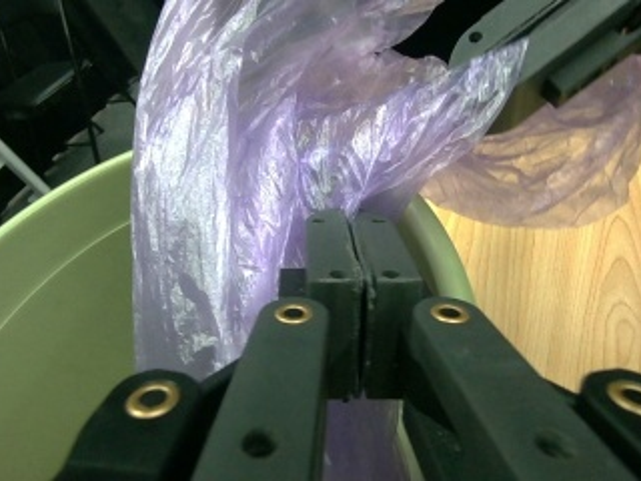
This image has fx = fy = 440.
How much further from the lens than the surface at (557, 255) is the surface at (35, 79)? [centimeters] Answer in JSON. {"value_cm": 140.8}
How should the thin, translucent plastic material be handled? Gently, to avoid tearing it
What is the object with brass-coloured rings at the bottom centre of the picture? It is a black robotic gripper with its two fingers close together.
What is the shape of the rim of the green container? Round and curved
Estimate the distance between the camera and the green plastic bin at pixel (7, 331). [centimeters] Answer in JSON. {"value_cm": 19.6}
Camera-wise, the surface at (43, 375) or the purple plastic bag at pixel (237, 151), which is closer? Answer in JSON. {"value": "purple plastic bag at pixel (237, 151)"}
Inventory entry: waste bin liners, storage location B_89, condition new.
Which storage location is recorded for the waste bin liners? B_89
